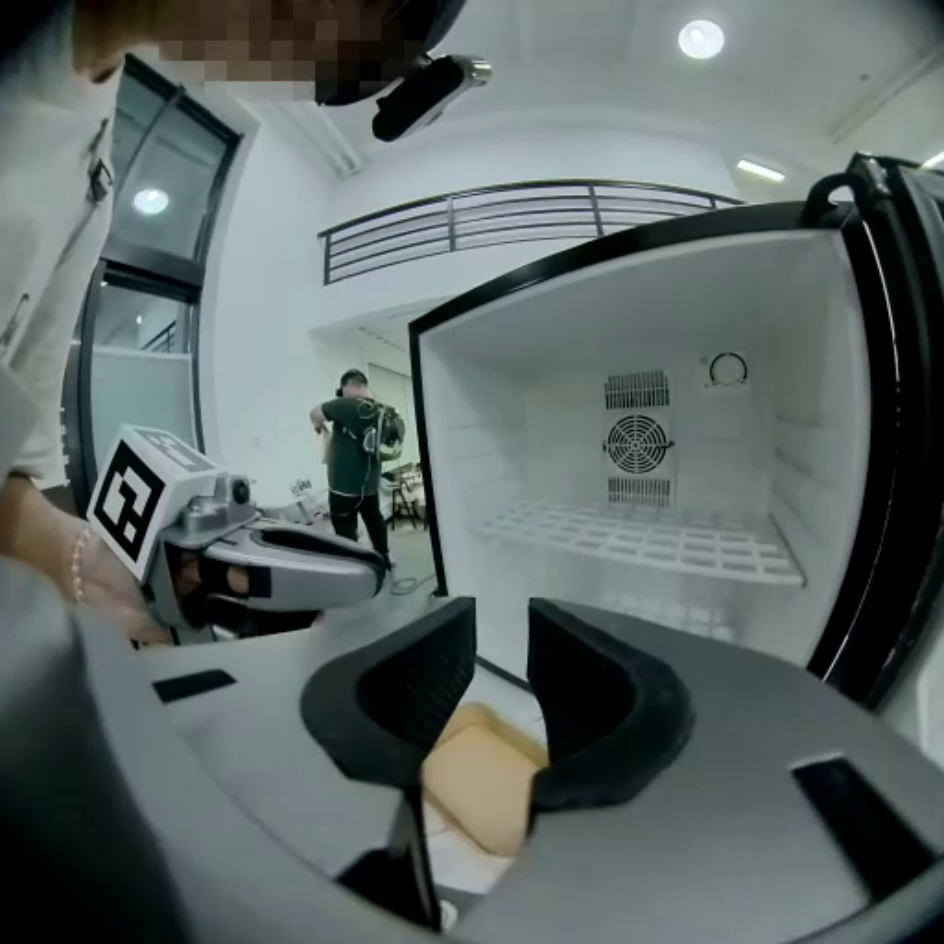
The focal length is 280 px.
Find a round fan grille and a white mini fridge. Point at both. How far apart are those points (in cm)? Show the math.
Round fan grille: at (635, 443), depth ≈ 35.5 cm
White mini fridge: at (675, 463), depth ≈ 33.3 cm
Gap across the image ≈ 5.7 cm
Depth gap = 35.5 - 33.3 = 2.2 cm
Straight-line distance = sqrt(gap across the image^2 + depth gap^2) = sqrt(5.7^2 + 2.2^2) = 6.1 cm
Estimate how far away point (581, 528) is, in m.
0.310
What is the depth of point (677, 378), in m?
0.314
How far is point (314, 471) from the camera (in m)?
2.686
